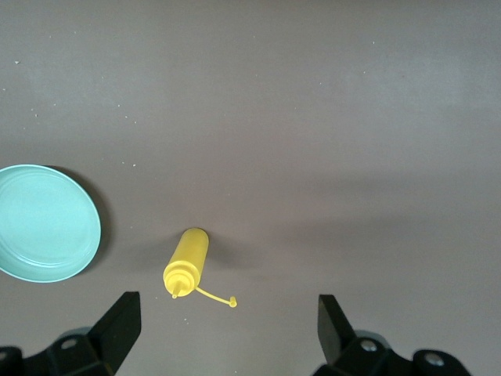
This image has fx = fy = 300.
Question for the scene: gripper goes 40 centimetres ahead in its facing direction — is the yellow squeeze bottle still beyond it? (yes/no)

no

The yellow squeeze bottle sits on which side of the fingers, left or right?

left

